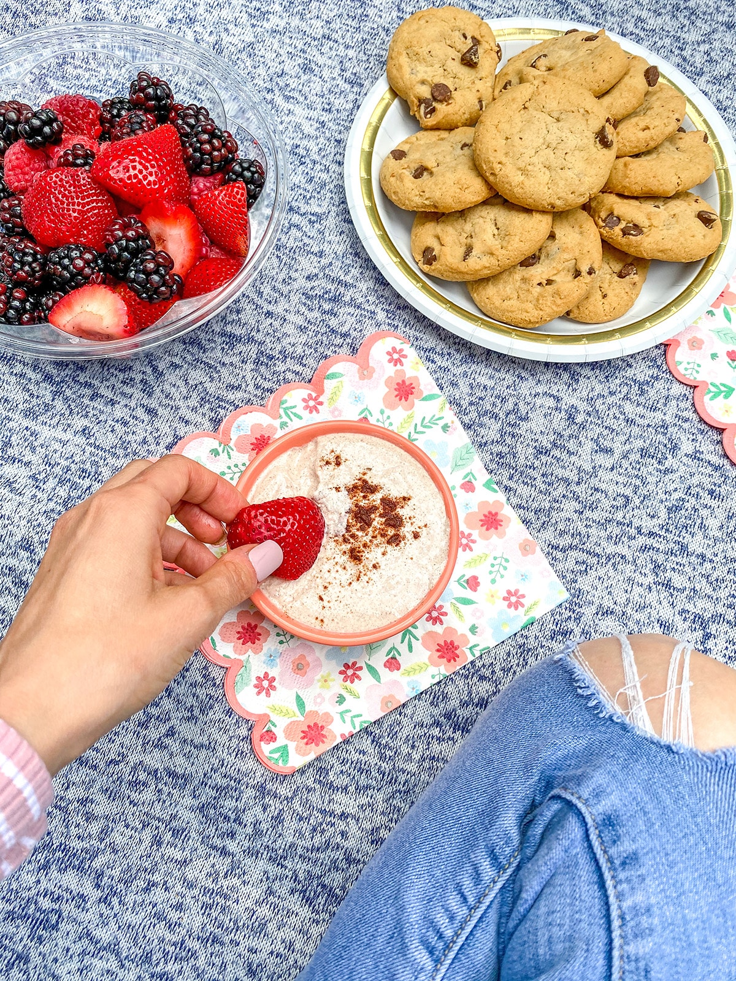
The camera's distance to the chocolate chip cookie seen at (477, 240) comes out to 40.7 cm.
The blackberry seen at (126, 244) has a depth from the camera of 37.6 cm.
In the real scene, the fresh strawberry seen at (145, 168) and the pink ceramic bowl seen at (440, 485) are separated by 17.2 cm, point to point.
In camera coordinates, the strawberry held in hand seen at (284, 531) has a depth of 36.6 cm.
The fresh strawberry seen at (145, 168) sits 37.7 cm from the camera.
